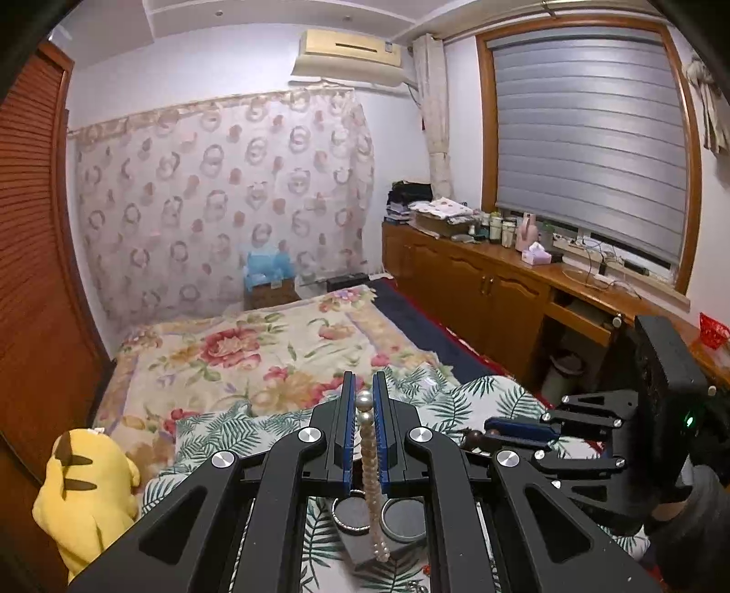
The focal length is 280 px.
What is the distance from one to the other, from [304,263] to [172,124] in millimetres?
1496

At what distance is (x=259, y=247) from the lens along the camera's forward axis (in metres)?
1.930

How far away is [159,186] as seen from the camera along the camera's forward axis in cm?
137.3

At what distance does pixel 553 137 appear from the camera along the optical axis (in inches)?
46.63

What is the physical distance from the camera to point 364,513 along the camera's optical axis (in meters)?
0.283

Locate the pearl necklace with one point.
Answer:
(372,461)

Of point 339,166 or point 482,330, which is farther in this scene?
point 339,166

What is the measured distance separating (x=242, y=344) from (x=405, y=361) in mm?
679

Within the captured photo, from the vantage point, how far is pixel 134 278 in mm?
1506

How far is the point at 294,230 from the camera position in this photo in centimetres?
199.7

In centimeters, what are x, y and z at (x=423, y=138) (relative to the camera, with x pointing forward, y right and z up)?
(209.8, 51.9, 150.7)

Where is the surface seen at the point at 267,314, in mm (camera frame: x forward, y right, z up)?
(1321, -475, -17)

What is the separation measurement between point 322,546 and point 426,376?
69.7 centimetres

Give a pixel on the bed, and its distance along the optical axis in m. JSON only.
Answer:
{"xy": [256, 347], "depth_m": 1.098}

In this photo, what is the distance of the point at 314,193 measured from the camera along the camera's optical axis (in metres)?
1.934

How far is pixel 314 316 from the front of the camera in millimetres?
1318

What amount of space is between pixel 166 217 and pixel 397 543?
6.802 feet

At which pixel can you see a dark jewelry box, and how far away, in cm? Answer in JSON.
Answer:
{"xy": [402, 520], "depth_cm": 27.2}

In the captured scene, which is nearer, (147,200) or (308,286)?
(147,200)

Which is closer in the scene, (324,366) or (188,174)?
(324,366)
